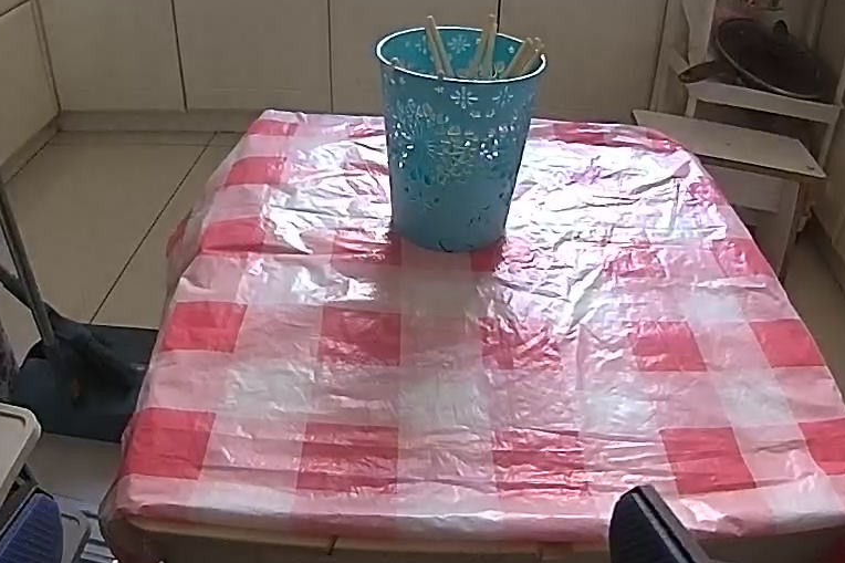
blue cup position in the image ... (459, 136)
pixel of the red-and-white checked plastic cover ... (559, 379)
